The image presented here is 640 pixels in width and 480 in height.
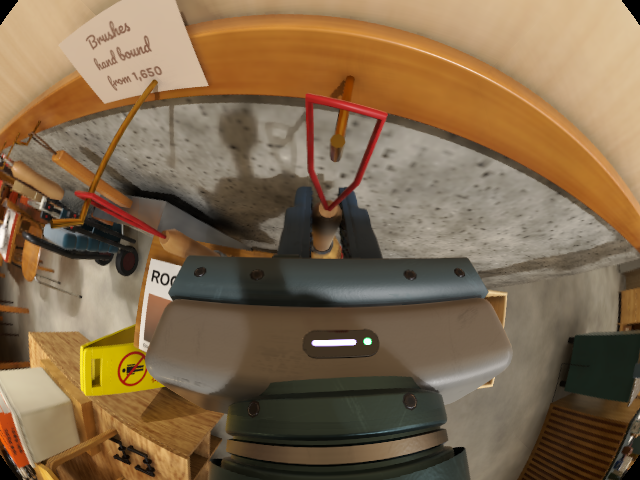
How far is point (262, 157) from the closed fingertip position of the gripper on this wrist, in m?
0.082

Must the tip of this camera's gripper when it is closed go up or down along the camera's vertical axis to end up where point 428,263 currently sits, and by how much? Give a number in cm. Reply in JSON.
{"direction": "down", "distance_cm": 3.7}

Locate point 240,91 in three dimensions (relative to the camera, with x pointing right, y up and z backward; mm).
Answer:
(-42, 78, -100)

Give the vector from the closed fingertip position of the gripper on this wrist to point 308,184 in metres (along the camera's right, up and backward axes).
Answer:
(-0.015, 0.029, -0.075)

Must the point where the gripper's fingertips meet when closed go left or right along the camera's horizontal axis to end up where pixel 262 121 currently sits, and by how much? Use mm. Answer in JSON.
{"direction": "left", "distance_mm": 45}

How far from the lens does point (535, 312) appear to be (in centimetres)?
110.9

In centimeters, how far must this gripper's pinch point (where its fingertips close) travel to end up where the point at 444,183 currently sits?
11.0

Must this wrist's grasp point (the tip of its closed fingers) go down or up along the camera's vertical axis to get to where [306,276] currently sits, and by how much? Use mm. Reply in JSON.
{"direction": "down", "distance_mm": 40}

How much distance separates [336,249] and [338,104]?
7.99 inches

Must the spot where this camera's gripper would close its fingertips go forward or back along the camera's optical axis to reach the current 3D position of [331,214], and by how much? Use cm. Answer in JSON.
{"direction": "back", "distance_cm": 4.0}

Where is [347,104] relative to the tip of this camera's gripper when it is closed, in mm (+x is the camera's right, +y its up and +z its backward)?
(3, 3, 114)

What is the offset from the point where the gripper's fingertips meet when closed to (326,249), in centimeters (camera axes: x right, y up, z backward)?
(0.2, -3.7, -4.9)

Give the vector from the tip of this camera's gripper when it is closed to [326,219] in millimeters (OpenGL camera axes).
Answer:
(0, -18, 39)

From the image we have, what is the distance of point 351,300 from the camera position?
0.065m

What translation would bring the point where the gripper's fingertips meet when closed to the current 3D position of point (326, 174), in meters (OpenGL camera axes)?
(0.003, 0.032, -0.049)

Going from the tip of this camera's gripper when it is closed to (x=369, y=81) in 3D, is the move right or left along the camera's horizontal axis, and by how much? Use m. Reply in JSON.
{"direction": "right", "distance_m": 0.018}

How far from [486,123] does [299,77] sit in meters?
0.094

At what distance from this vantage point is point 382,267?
0.250ft

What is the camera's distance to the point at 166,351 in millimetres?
47
